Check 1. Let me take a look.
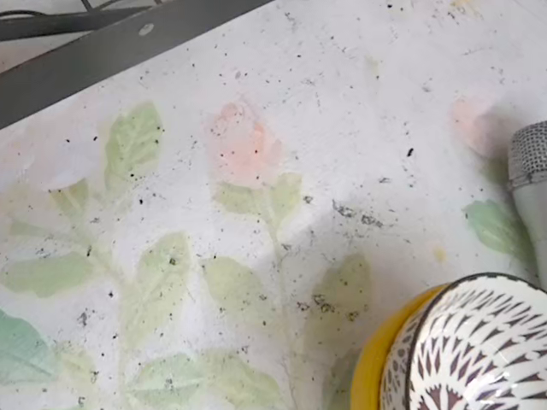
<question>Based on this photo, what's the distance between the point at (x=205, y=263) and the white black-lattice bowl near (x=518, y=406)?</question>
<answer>approx 0.161 metres</answer>
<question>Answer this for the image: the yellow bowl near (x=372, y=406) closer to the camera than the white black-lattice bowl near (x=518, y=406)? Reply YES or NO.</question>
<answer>YES.</answer>
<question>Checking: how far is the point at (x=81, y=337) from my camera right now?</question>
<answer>About 0.270 metres.</answer>
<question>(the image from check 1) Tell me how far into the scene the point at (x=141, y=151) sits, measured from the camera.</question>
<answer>0.303 metres, roughly.</answer>
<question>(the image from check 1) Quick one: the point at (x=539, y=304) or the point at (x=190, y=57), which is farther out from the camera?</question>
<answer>Farther: the point at (x=190, y=57)</answer>
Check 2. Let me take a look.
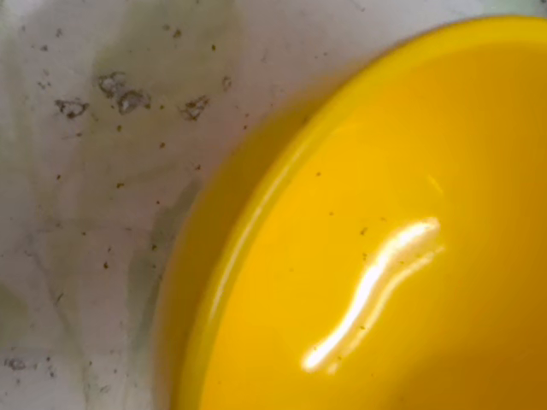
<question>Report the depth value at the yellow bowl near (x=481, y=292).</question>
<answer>I'd say 0.150 metres.</answer>
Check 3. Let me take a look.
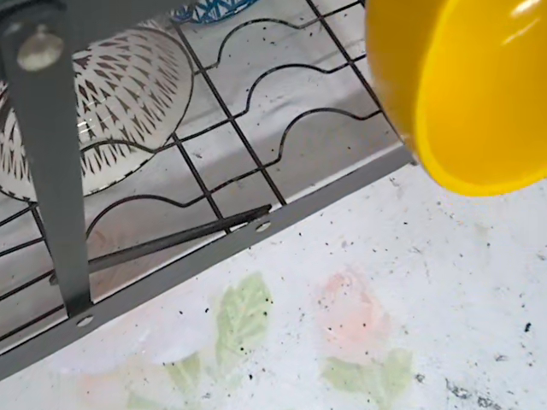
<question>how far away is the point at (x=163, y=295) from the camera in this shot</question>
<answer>0.322 metres.</answer>
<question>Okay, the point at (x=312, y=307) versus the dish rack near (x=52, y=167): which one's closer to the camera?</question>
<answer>Pretty sure it's the dish rack near (x=52, y=167).</answer>
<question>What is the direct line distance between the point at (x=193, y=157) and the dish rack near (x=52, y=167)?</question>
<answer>Roughly 0.219 metres.</answer>
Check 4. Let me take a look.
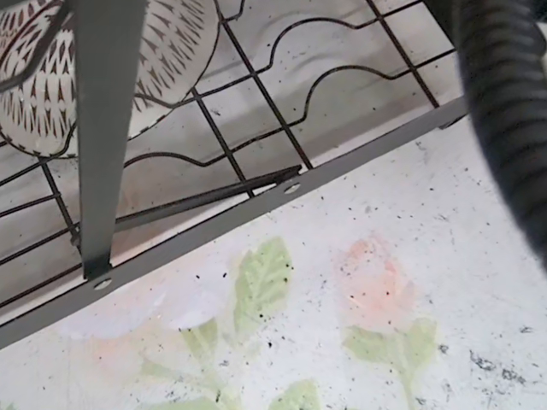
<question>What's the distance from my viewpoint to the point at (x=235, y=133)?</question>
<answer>Estimated at 0.329 metres.</answer>
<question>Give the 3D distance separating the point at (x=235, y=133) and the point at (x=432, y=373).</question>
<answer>Around 0.160 metres, point to point.</answer>
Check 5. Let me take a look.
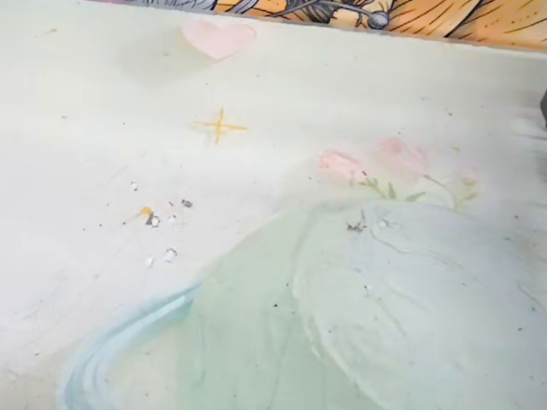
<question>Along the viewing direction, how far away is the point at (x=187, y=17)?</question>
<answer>Somewhere near 0.409 metres.</answer>
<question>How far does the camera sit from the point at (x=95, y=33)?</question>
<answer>It's about 0.377 metres away.</answer>
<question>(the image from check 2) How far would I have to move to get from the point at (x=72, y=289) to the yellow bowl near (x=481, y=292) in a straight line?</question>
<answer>They're about 0.096 metres apart.</answer>
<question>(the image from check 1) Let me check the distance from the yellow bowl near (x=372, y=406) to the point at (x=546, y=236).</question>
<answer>Roughly 0.161 metres in a straight line.</answer>
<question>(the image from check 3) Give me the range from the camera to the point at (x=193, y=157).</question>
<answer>It's roughly 0.347 metres from the lens.</answer>
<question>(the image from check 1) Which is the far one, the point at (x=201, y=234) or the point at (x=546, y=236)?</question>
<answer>Looks like the point at (x=546, y=236).</answer>
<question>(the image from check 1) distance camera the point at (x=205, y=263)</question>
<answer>Estimated at 0.303 metres.</answer>
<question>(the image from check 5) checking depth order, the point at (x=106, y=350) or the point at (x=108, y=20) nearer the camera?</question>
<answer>The point at (x=106, y=350) is in front.</answer>
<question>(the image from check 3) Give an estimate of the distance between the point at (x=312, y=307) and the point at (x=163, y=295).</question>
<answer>0.086 metres or so.</answer>
